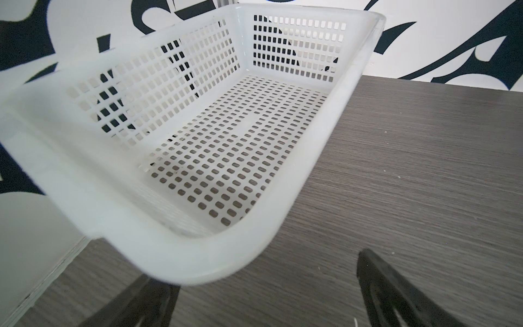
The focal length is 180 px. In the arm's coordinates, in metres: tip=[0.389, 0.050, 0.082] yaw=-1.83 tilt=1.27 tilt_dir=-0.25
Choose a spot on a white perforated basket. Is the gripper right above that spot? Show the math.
White perforated basket: pixel (291, 197)
Where the gripper would land: (269, 295)
Error right in the image: about 0.014 m
Error up in the image: about 0.017 m
Image right, in the arm's axes = (cos(yaw), sin(yaw)) = (cos(-1.83), sin(-1.83)) = (-0.256, -0.967)
Image up, in the arm's axes = (-sin(yaw), cos(yaw)) = (0.967, -0.256)
Move = error right * image right + error up * image up = 0.014 * (-0.256, -0.967) + 0.017 * (0.967, -0.256) = (0.013, -0.018) m
Target = tip + move = (0.389, 0.050) + (0.013, -0.018) = (0.402, 0.032) m
Length of the move = sqrt(0.013^2 + (-0.018)^2) = 0.022 m
Lined up (within 0.02 m)? 0.022 >= 0.02, so no
